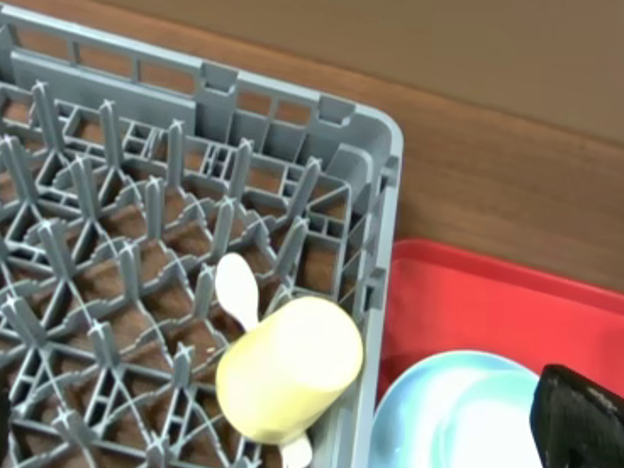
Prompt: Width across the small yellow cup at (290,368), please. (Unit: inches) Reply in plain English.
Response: Edge to edge, the small yellow cup at (290,368) spans 2.4 in.

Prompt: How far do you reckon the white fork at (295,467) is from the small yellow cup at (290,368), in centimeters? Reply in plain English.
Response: The actual distance between the white fork at (295,467) and the small yellow cup at (290,368) is close to 9.8 cm.

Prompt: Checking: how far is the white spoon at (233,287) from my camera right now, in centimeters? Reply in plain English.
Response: Seen from the camera, the white spoon at (233,287) lies at a depth of 40.7 cm.

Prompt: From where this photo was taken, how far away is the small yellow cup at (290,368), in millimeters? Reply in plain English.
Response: Relative to the camera, the small yellow cup at (290,368) sits at a depth of 304 mm.

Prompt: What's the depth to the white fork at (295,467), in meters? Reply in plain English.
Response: The camera sees the white fork at (295,467) at a depth of 0.359 m.

